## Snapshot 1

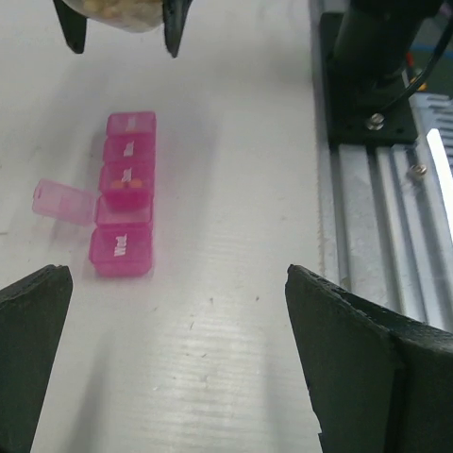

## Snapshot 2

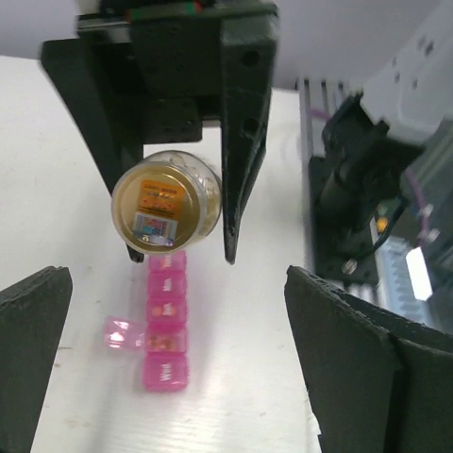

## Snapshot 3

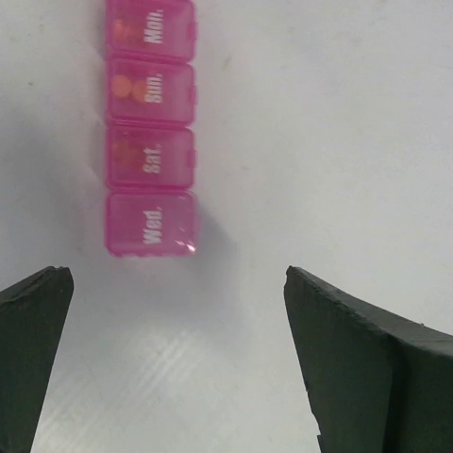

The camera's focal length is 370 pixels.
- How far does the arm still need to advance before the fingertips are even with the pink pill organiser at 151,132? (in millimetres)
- Roughly 52 mm.
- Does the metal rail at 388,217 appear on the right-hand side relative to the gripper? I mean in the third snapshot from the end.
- yep
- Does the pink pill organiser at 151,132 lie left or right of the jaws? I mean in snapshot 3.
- Left, no doubt.
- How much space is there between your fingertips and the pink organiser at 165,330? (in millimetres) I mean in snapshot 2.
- The fingertips are 213 mm from the pink organiser at 165,330.
